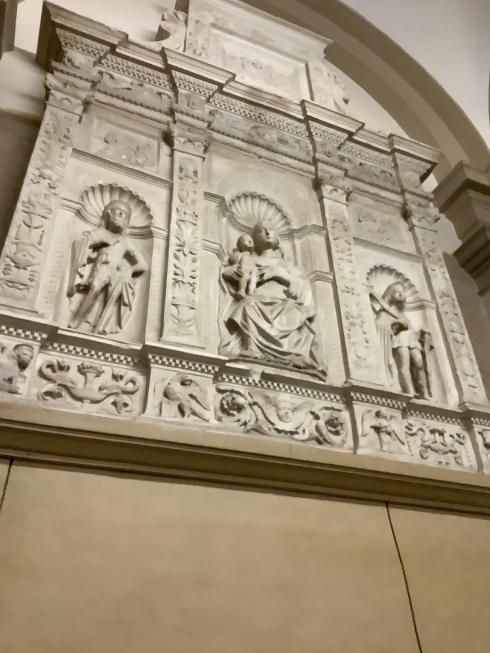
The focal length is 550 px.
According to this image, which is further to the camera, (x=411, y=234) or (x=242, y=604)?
(x=411, y=234)

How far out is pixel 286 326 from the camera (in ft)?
7.34

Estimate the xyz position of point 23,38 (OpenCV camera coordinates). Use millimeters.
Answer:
(-1165, -1497, 2885)

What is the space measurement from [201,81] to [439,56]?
1.99 metres

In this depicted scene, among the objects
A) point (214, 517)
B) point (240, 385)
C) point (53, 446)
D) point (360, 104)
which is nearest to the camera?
point (53, 446)

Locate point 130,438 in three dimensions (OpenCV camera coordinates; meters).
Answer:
(-0.33, 0.32, 1.56)

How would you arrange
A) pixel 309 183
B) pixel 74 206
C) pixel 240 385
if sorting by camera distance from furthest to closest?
pixel 309 183
pixel 74 206
pixel 240 385

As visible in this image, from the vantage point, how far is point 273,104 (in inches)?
120

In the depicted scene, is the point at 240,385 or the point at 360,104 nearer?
the point at 240,385

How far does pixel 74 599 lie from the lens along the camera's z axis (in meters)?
1.35

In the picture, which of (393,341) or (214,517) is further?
(393,341)

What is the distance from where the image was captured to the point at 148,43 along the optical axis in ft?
9.27

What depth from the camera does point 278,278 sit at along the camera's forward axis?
2.39 meters

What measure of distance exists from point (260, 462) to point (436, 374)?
1.14 meters

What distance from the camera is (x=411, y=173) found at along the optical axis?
3277mm

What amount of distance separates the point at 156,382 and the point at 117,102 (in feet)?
4.95

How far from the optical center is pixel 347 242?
272 centimetres

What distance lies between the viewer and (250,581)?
1547 mm

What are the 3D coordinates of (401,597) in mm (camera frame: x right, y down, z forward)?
(479, 843, 1712)

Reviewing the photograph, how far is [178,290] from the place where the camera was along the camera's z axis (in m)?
2.11

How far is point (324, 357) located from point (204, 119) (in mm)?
1401

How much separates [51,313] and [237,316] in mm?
695

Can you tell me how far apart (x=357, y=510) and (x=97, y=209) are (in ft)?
4.90
